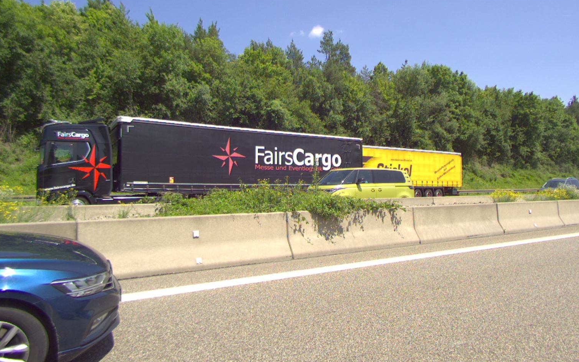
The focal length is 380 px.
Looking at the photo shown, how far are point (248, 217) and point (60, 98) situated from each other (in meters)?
31.1

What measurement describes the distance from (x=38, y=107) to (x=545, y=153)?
83.5 meters

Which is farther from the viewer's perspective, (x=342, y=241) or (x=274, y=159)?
(x=274, y=159)

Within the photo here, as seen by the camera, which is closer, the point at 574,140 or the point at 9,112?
the point at 9,112

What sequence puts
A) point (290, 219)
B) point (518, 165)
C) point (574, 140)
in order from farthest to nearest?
point (574, 140) → point (518, 165) → point (290, 219)

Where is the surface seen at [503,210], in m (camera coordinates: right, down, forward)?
(6.21, 0.82, 11.12)

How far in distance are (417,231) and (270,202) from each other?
11.8 feet

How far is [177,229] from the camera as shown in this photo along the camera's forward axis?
5999 mm

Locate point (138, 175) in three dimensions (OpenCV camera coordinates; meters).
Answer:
(-6.48, -0.23, 15.89)

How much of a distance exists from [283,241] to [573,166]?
9352 centimetres

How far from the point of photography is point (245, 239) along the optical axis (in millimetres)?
6619

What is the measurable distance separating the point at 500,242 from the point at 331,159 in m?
13.2

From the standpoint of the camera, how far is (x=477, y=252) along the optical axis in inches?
302

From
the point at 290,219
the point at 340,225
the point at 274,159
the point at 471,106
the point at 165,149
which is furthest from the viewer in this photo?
the point at 471,106

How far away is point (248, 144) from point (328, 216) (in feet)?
38.7

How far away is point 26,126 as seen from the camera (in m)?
30.5

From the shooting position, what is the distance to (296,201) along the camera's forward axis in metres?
7.94

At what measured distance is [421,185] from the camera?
1570cm

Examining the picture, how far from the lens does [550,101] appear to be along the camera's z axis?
259 feet

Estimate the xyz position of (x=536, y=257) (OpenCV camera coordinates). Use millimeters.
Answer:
(4690, 1392, 7296)

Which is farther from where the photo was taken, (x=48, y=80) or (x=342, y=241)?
(x=48, y=80)

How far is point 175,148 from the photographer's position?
1679cm

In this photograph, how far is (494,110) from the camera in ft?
207
